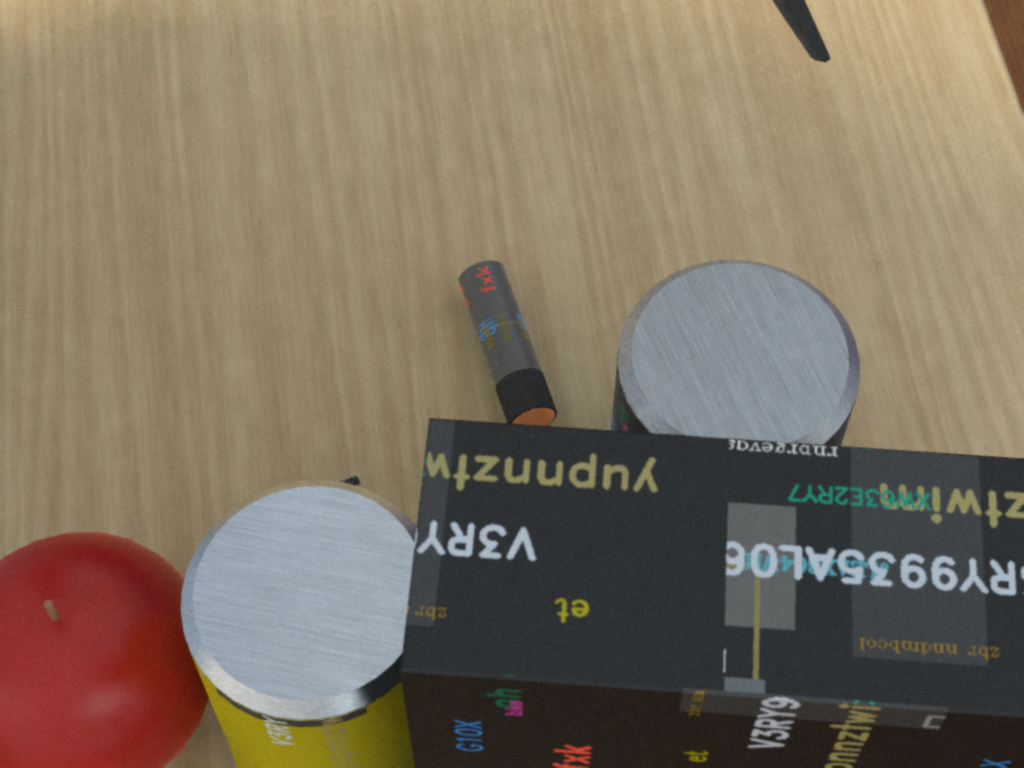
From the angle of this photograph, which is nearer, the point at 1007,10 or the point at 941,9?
the point at 941,9

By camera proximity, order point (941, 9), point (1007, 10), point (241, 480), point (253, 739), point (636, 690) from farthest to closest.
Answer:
point (1007, 10) > point (941, 9) > point (241, 480) > point (253, 739) > point (636, 690)

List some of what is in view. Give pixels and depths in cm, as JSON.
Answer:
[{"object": "can", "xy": [305, 626], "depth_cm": 53.6}]

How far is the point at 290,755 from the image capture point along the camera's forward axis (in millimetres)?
556

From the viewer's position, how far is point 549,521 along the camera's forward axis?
1.440ft

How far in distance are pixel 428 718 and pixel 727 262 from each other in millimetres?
209

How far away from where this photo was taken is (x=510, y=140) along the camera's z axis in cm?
75.5

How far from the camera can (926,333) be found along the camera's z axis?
71.1cm

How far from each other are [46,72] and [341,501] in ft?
1.00

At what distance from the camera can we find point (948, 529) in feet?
1.44

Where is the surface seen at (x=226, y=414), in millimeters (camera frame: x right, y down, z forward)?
(-104, 11, 695)

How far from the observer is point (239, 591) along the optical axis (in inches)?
21.32

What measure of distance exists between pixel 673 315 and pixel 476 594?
7.09 inches

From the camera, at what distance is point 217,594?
1.776ft

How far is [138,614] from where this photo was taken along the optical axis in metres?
0.58

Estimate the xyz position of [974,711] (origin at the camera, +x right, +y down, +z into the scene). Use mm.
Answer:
(101, 72, 416)

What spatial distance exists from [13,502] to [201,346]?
8.9 cm

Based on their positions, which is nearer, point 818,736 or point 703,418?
point 818,736
